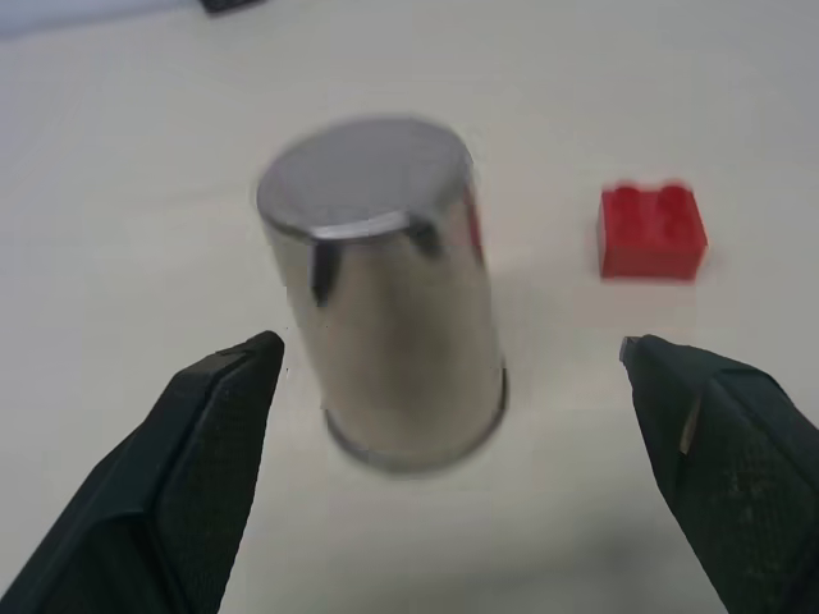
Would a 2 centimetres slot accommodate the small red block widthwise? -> no
